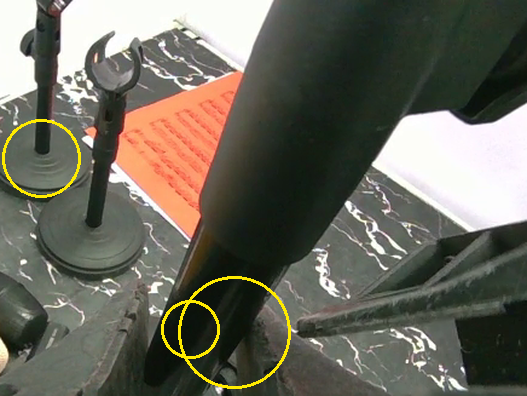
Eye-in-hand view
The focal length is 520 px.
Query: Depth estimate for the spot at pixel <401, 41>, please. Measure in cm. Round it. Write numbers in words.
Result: Seven centimetres
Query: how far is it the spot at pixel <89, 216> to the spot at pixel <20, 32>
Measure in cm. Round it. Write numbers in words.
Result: Twenty-seven centimetres
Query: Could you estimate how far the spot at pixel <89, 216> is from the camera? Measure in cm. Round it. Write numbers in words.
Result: Fifty-one centimetres
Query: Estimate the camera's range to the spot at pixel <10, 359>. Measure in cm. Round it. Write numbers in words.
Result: Forty-two centimetres
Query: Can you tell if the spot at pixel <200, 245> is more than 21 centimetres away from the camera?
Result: No
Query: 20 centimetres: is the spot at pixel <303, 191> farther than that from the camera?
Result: No
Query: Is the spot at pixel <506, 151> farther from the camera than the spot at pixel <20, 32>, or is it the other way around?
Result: The spot at pixel <506, 151>
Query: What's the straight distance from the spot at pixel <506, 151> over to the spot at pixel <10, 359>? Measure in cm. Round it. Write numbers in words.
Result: Sixty-six centimetres
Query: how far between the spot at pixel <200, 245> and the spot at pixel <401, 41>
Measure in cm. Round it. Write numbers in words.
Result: Five centimetres
